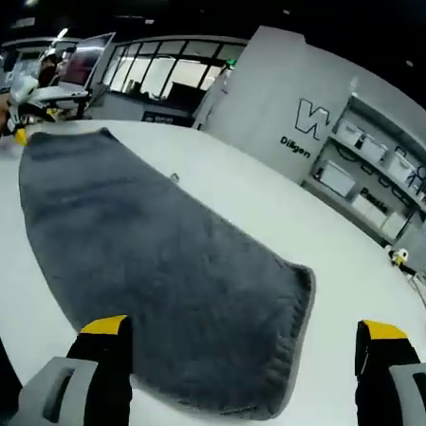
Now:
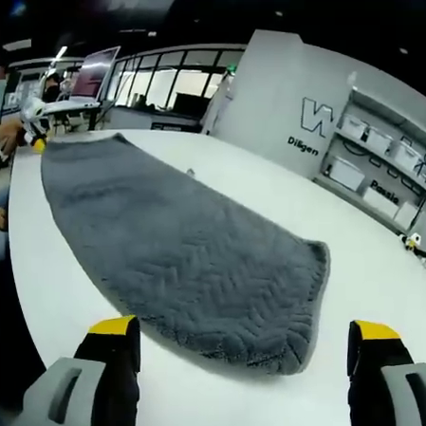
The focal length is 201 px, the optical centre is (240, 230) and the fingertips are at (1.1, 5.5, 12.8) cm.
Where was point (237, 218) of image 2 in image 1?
[219, 237]
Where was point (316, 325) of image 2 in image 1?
[295, 366]
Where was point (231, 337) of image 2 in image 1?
[205, 384]
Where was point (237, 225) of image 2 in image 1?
[219, 245]
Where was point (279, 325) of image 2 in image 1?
[256, 368]
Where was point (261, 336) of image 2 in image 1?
[236, 381]
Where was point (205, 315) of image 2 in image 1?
[179, 358]
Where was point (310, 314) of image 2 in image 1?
[291, 353]
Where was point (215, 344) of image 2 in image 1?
[189, 393]
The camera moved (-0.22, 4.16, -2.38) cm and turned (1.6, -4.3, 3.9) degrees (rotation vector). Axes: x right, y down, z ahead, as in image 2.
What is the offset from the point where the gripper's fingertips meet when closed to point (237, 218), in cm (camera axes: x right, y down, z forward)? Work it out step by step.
In image 1: (219, 237)
Lens distortion: small
Corrected for the turn = (219, 237) rotated by (-1.6, 4.3, -3.9) degrees = (235, 243)
Parallax in y = 243 - 218 = 25 px
Pixels from centre = 243 - 230 = 13 px
Depth = (focal length · move down - pixels from centre · move ahead) / parallax = (201 · 4.16 - 13 · (-2.38)) / 25 = (836.16 - (-30.94)) / 25 = 867.1 / 25 = 34.7 cm
Right of the camera = (x - centre x) · depth / focal length = (237 - 240) · 34.7 / 201 = -0.5 cm
Down from the camera = (y - centre y) · depth / focal length = (218 - 230) · 34.7 / 201 = -2.1 cm
From the fingertips = (right, down, depth) - fingertips = (-0.5, -2.1, 34.7) - (1.1, 5.5, 12.8) = (-1.6, -7.6, 21.9) cm
Would the fingertips close on that exact spot? no
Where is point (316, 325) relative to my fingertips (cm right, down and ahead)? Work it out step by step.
In image 1: (295, 366)
Lens distortion: too large to triangulate
Depth by eye ≈ 15.8 cm
Right of the camera ≈ 6.9 cm
Down from the camera ≈ 8.6 cm
From the fingertips = (right, down, depth) - fingertips = (6.9, 8.6, 15.8) - (1.1, 5.5, 12.8) = (5.8, 3.1, 3.0) cm
Would the fingertips close on that exact spot? no
